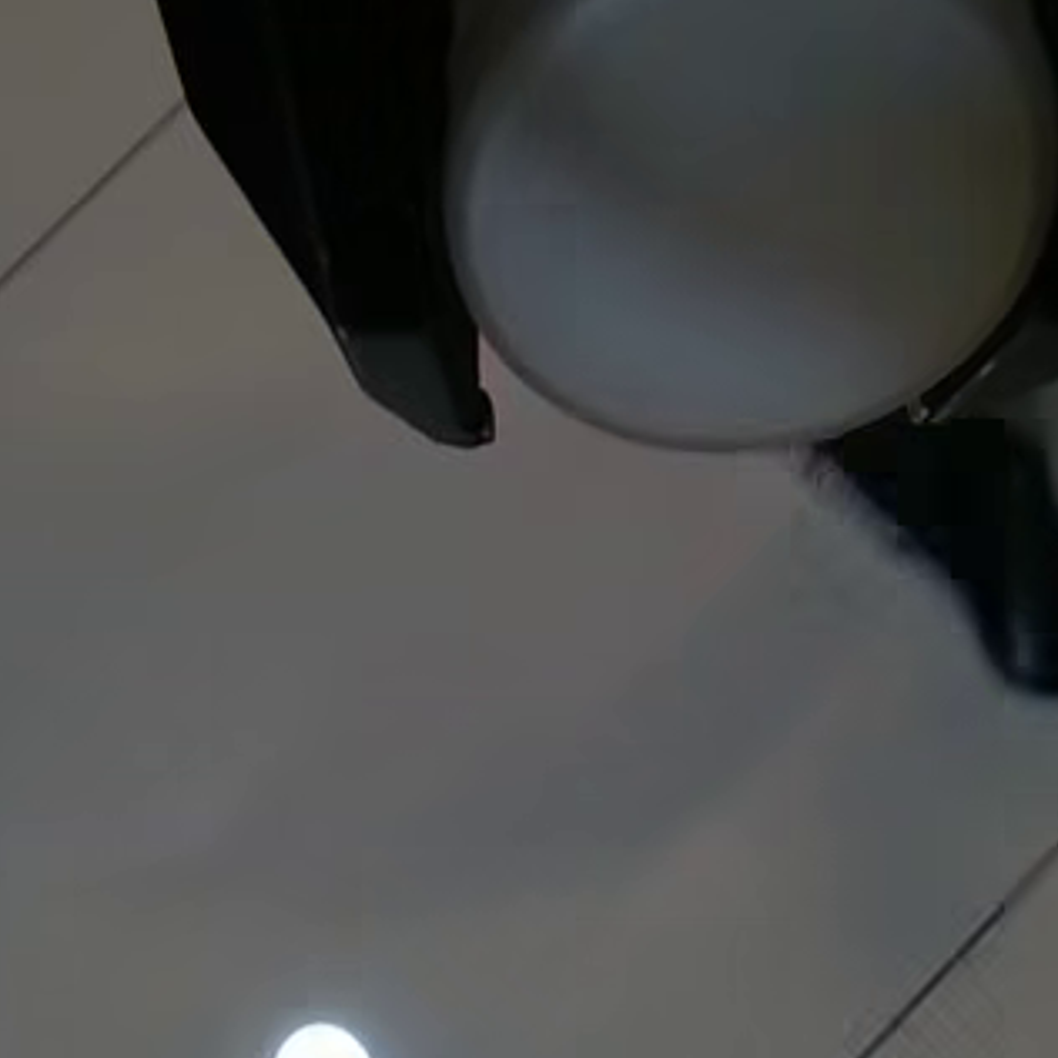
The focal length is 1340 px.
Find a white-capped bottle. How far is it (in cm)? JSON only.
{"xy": [754, 145], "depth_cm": 7.4}
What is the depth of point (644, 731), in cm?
57.8
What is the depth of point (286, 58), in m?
0.07
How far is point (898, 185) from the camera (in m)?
0.08
